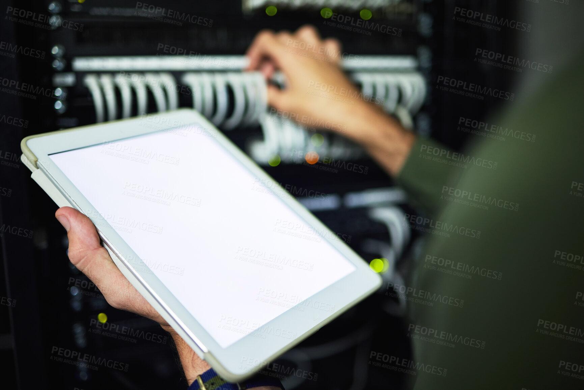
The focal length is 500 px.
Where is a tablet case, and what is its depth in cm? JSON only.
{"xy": [118, 263], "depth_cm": 35.0}
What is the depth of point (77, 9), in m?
0.47
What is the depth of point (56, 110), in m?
0.46
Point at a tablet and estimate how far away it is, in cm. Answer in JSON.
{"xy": [205, 234], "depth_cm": 37.3}
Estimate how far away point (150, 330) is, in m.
0.54
